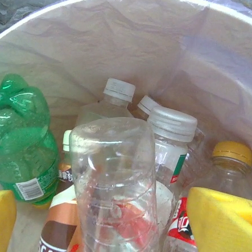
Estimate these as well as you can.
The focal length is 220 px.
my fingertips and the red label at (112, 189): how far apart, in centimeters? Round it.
6 centimeters.

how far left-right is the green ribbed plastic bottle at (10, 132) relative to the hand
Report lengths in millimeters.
Left 62 millimeters.

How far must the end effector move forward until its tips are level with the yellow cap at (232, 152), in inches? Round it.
3 inches.

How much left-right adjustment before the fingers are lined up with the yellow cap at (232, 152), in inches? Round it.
Right 4 inches.

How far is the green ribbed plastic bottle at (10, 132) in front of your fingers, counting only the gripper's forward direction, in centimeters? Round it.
6 centimeters.

